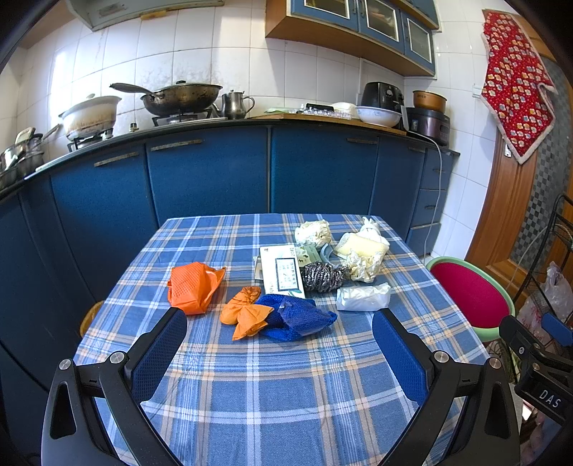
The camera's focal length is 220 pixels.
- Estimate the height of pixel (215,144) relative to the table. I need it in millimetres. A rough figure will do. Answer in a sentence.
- Measured up from the table, pixel (215,144) is at 170 mm.
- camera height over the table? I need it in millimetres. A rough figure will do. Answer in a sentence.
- The camera is 219 mm above the table.
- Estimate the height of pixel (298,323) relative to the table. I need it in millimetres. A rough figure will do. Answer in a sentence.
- Pixel (298,323) is 32 mm above the table.
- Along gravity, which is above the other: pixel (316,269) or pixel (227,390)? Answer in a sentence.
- Of pixel (316,269) and pixel (227,390), pixel (316,269) is higher.
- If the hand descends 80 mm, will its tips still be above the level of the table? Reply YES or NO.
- YES
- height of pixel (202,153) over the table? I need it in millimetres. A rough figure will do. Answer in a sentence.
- Measured up from the table, pixel (202,153) is at 148 mm.
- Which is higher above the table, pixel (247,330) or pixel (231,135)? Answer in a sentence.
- The one that's higher is pixel (231,135).
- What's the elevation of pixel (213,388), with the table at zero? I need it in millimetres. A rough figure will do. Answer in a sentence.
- Measured up from the table, pixel (213,388) is at 0 mm.
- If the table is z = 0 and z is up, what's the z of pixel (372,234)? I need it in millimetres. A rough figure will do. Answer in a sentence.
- Pixel (372,234) is 30 mm above the table.
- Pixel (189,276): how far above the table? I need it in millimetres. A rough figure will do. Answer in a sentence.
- Measured up from the table, pixel (189,276) is at 38 mm.
